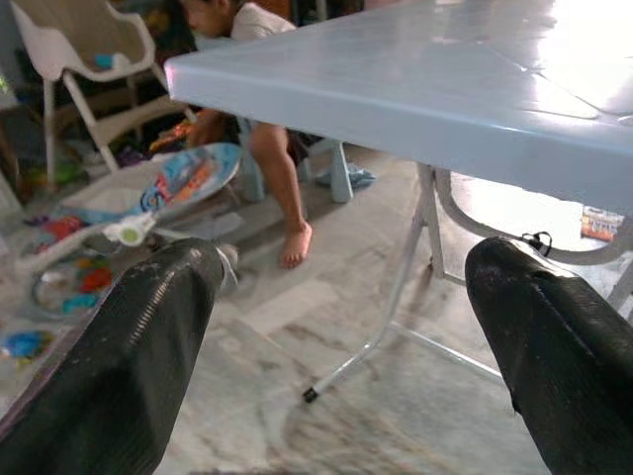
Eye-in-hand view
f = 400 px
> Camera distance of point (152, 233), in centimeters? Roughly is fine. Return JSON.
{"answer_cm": 104}
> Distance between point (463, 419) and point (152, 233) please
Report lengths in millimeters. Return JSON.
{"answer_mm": 871}
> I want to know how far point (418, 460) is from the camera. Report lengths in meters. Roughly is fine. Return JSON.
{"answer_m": 0.84}
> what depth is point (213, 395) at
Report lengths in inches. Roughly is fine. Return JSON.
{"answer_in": 39}
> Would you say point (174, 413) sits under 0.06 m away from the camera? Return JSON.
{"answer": false}
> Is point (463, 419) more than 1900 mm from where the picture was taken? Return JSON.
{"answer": false}
